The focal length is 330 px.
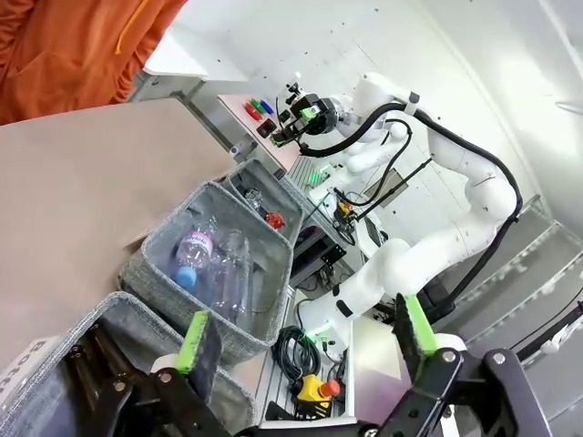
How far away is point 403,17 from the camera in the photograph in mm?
2703

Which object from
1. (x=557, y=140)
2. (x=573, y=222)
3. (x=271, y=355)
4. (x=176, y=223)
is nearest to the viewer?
(x=176, y=223)

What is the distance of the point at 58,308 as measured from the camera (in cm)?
31.0

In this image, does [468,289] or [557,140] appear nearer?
[557,140]

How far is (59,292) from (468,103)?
3.596 metres

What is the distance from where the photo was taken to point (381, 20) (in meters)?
2.747

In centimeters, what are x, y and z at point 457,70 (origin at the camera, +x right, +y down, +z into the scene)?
(168.2, -155.7, 281.7)

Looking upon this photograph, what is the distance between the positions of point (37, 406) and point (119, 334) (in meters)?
0.137

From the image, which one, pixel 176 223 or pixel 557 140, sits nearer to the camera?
pixel 176 223

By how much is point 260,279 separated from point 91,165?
391 millimetres

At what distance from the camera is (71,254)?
0.370m

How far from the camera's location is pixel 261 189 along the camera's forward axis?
964 millimetres

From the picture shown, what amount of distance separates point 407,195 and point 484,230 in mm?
2789

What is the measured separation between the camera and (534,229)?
3132mm

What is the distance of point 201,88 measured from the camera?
3.143m

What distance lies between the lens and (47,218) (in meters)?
0.364

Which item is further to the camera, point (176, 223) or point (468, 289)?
point (468, 289)

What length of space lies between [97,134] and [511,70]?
2953mm

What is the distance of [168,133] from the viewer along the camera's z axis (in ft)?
2.595

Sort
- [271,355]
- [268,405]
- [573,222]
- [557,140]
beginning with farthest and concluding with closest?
[573,222]
[557,140]
[271,355]
[268,405]

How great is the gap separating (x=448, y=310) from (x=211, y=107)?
3024 mm

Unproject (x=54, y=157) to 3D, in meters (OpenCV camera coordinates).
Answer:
(-0.386, -0.106, 0.429)

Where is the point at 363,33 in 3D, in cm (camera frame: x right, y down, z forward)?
(70.2, -187.1, 282.2)
